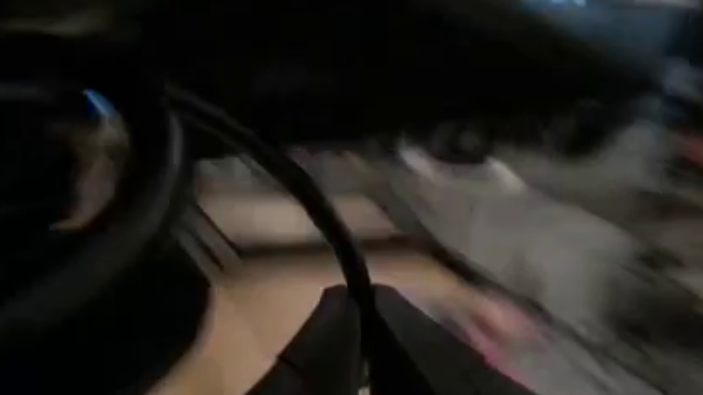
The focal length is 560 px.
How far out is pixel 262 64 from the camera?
0.331ft

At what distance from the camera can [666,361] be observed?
2.26 m

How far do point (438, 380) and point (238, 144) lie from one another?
2.43 inches

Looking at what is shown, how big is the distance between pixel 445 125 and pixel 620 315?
9.348ft

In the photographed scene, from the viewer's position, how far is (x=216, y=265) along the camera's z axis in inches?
24.67

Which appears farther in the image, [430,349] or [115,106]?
[115,106]

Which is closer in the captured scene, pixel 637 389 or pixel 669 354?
pixel 637 389

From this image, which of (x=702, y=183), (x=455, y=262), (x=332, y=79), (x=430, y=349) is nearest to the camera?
(x=430, y=349)

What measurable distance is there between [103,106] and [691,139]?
3125 mm

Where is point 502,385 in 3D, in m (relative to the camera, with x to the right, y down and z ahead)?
(0.018, 0.023, 0.067)

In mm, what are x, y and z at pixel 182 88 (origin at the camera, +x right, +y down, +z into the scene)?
(-32, -20, 102)

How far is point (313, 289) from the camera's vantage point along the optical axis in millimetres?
616

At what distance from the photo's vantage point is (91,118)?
0.11 metres

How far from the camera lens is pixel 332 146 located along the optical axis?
0.346 ft

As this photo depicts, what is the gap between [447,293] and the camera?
2.190ft

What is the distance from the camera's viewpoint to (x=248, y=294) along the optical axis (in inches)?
22.88

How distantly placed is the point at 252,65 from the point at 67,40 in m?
0.04
